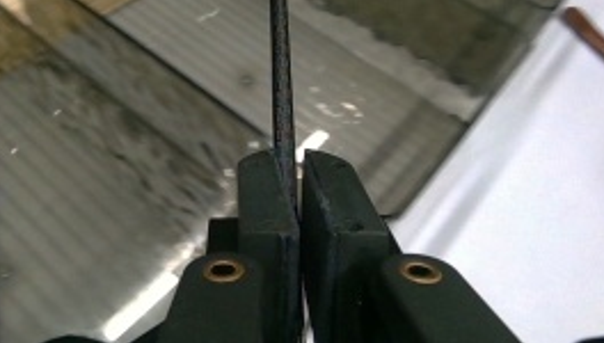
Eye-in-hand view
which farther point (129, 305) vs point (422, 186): point (422, 186)
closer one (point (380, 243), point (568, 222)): point (380, 243)
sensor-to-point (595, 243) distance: 30 cm
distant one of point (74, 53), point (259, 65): point (259, 65)
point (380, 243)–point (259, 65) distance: 27 cm
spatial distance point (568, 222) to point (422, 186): 9 cm
